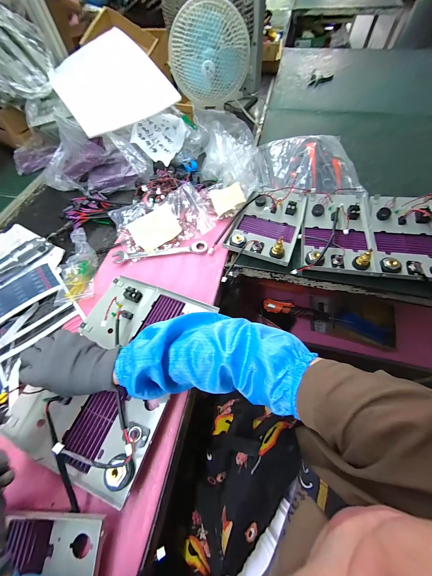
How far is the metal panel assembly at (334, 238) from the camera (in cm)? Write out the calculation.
Edge pixels: (338, 193), (338, 272)
True size parallel to the image plane ≈ 18.4 cm
Size in the image = 272 - 193 = 79 px
Focal length ≈ 220 px
Depth = focal length × true size / size in the image = 220 × 18.4 / 79 = 51.2 cm
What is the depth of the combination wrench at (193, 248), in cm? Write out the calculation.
Edge pixels: (111, 257), (208, 247)
True size parallel to the image plane ≈ 22.8 cm
Size in the image = √((208 - 111)² + (257 - 247)²) = 98 px
Depth = focal length × true size / size in the image = 220 × 22.8 / 98 = 51.2 cm
